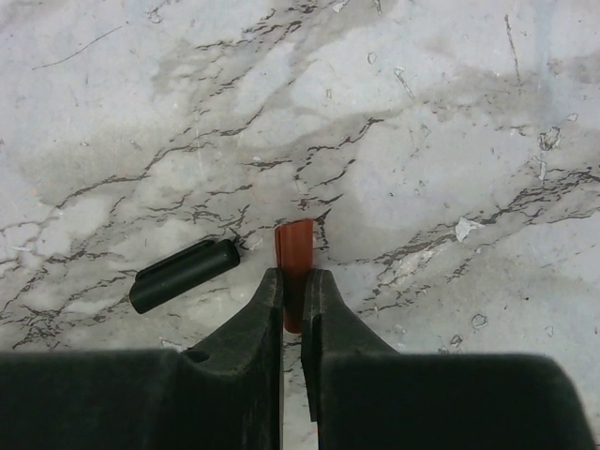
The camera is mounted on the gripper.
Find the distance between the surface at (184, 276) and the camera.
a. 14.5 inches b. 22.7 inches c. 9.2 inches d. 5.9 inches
d
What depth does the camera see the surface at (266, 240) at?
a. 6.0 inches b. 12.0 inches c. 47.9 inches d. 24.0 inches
a
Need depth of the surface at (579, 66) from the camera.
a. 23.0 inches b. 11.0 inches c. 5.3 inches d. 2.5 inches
c
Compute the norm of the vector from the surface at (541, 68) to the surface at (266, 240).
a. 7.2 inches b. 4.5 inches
b
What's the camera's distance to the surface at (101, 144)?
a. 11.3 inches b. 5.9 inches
b
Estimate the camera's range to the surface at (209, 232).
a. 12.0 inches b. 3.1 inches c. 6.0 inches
c
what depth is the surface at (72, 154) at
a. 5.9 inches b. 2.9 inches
a
